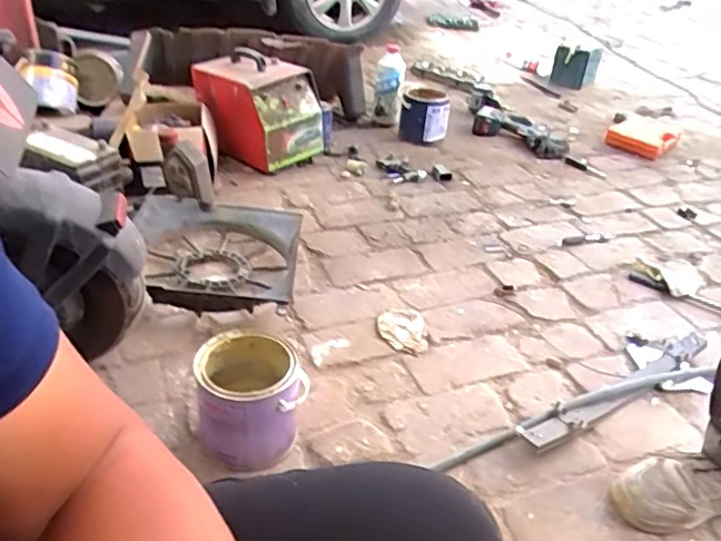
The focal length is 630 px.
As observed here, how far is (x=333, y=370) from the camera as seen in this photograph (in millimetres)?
1195

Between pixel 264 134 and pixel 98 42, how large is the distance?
0.745 metres

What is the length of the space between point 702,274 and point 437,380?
34.15 inches

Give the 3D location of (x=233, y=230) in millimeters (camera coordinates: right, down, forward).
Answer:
(-302, -94, 1496)

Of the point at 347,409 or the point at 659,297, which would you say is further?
the point at 659,297

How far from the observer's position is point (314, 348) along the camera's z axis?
1226 millimetres

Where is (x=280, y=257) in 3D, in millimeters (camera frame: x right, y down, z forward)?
(-183, -29, 1447)

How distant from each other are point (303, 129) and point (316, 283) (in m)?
0.563

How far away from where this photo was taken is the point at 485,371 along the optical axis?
122.9 centimetres

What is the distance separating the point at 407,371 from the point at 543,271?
0.544 meters

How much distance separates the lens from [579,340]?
4.426 feet

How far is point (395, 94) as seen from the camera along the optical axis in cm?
211.0

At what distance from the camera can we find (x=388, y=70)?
2.095 meters

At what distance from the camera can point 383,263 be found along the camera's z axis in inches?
59.13

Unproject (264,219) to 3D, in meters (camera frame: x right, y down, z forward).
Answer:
(-0.227, -0.119, 1.487)

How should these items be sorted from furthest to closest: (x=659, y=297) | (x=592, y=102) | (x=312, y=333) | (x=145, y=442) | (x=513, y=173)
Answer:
(x=592, y=102) > (x=513, y=173) > (x=659, y=297) > (x=312, y=333) > (x=145, y=442)

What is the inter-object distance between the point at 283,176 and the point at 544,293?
30.79 inches

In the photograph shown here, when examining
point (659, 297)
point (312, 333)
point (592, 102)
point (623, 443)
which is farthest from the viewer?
point (592, 102)

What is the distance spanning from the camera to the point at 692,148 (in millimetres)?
2327

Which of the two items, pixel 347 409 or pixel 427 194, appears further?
pixel 427 194

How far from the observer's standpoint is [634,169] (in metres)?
2.140

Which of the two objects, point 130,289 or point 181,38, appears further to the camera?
point 181,38

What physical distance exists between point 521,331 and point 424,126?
3.286ft
